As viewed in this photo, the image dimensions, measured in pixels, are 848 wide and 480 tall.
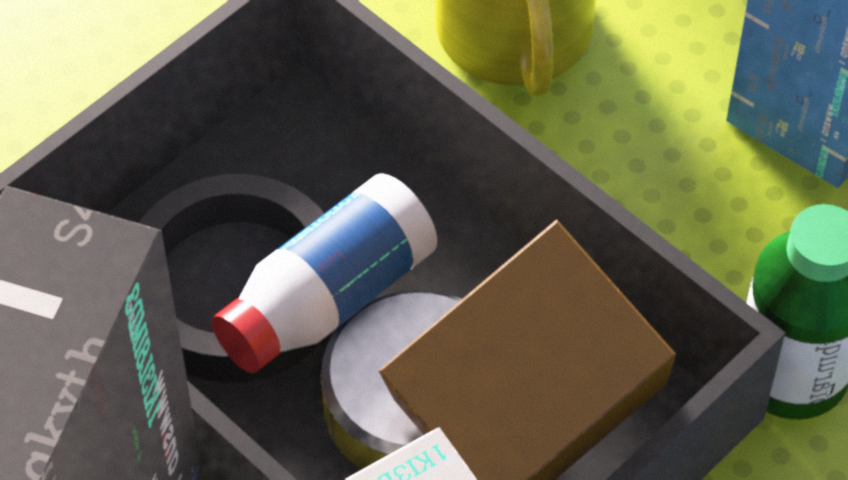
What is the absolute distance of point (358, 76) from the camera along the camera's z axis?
1129mm

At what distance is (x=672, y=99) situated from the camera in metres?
1.157

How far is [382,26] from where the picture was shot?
108.7cm

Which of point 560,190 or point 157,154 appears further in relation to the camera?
point 157,154

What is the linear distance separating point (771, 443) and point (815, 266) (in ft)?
0.365

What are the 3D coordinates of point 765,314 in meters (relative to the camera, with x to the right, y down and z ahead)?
(0.145, 0.032, 1.006)

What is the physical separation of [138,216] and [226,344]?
116 millimetres

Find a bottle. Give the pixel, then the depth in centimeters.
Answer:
(327,273), 102.0 centimeters

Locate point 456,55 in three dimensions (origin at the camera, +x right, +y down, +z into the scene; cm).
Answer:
(1.6, -9.1, 116.2)

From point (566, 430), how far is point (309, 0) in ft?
0.959

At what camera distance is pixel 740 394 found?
1003mm

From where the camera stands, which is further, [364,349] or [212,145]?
[212,145]

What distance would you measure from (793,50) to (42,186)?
1.133ft

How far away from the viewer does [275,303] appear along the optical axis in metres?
1.014

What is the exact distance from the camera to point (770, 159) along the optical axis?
1137 mm

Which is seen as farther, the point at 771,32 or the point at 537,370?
the point at 771,32

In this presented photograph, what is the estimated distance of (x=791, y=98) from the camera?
1.101m

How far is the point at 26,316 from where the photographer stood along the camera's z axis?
0.840 meters
